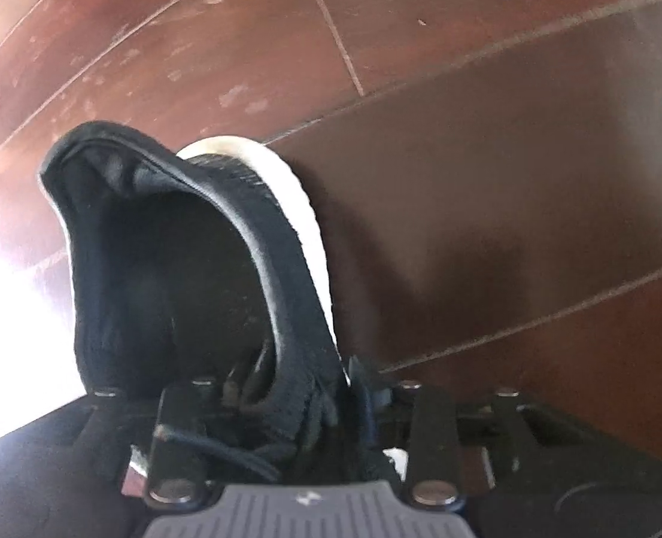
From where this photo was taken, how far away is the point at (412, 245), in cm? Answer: 19
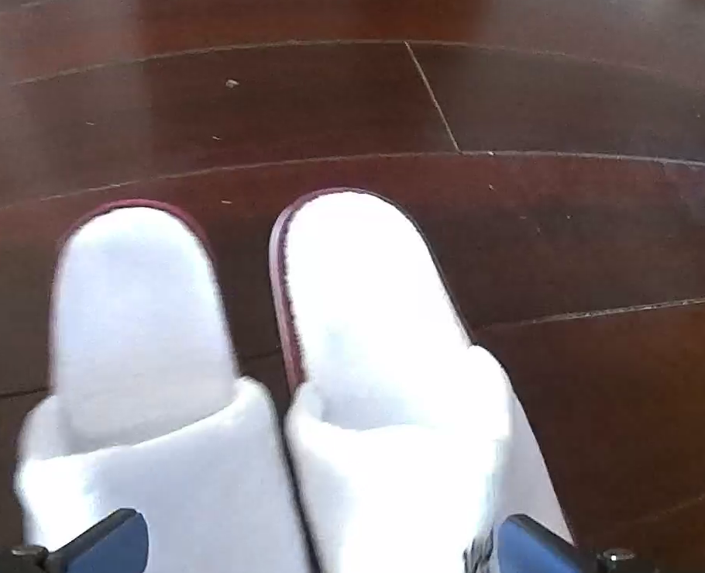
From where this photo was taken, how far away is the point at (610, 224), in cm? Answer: 33
